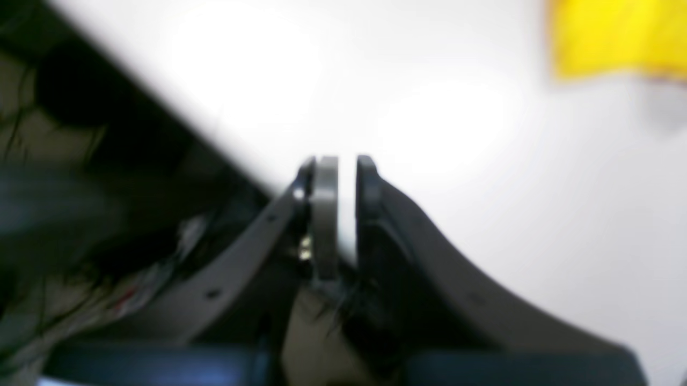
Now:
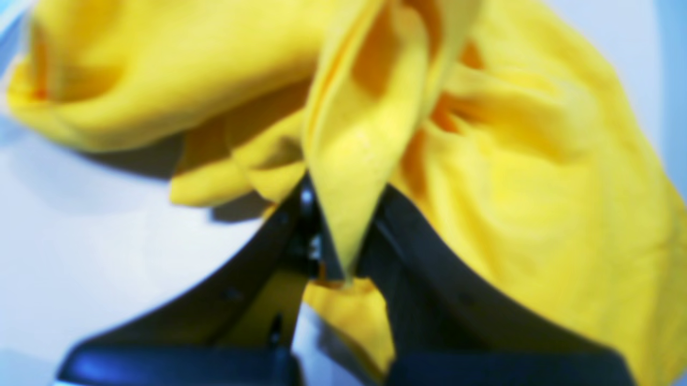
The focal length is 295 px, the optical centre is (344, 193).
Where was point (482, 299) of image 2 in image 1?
on the gripper
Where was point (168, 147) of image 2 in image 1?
out of view
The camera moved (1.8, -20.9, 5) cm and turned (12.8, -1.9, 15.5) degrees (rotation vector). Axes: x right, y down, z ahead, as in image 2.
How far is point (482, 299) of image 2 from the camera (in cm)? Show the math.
In image 1: it moves with the camera, so can't triangulate
Estimated depth ≈ 5.5 cm
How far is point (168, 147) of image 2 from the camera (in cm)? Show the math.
In image 1: out of view, so can't triangulate
Estimated depth ≈ 16.1 cm
